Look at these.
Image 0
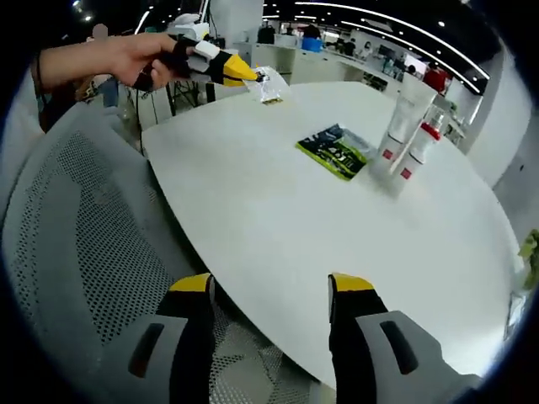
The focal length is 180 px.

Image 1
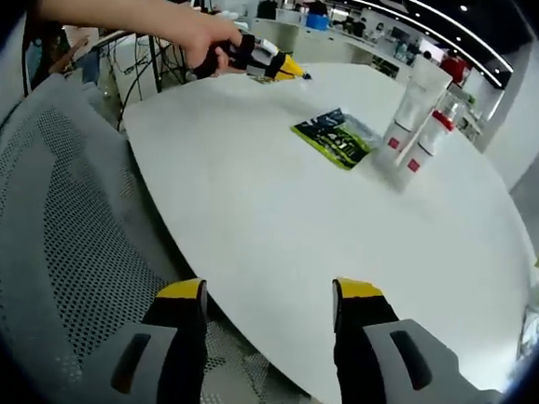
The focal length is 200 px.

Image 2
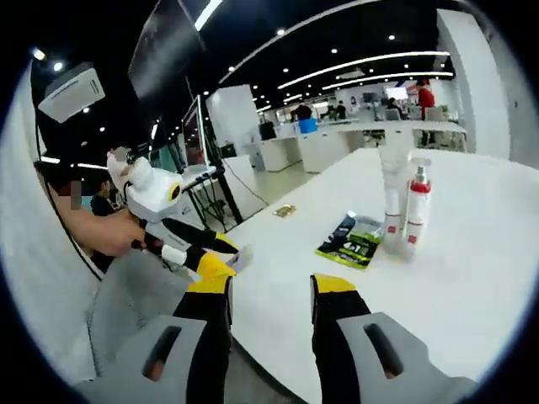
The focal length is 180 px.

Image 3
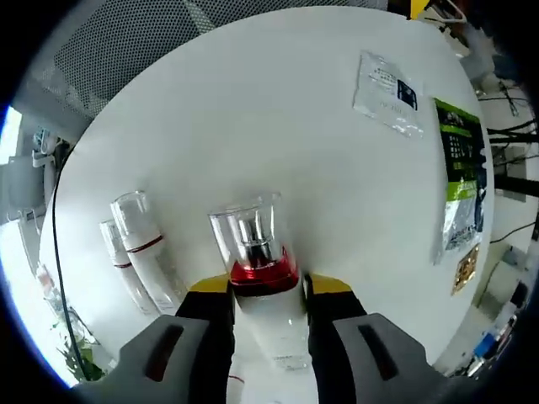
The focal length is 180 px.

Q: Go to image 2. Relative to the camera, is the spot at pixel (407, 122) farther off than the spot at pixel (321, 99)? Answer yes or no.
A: no
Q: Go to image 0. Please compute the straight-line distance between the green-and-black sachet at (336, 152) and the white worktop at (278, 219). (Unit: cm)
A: about 17.2 cm
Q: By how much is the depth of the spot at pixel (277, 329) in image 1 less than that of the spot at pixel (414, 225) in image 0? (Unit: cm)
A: 7.3 cm
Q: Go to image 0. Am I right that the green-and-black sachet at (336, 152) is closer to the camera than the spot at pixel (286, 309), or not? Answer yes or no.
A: no
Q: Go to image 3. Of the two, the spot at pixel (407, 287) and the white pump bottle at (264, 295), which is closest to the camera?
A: the white pump bottle at (264, 295)
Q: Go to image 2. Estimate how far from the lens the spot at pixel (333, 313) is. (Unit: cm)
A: about 6.5 cm
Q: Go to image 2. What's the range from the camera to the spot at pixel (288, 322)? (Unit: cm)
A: about 21.7 cm
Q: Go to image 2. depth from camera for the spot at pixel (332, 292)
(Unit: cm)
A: about 8.1 cm
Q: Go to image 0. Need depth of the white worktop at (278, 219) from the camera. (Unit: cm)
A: about 20.8 cm
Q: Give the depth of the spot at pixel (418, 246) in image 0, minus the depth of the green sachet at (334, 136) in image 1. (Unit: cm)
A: -10.1 cm
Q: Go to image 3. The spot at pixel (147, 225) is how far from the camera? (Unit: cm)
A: about 11.1 cm
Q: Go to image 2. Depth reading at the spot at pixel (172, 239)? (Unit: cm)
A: about 20.2 cm
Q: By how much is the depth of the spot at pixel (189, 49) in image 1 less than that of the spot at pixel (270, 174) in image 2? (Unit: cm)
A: 367.2 cm
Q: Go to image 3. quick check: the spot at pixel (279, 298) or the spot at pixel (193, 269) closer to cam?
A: the spot at pixel (279, 298)
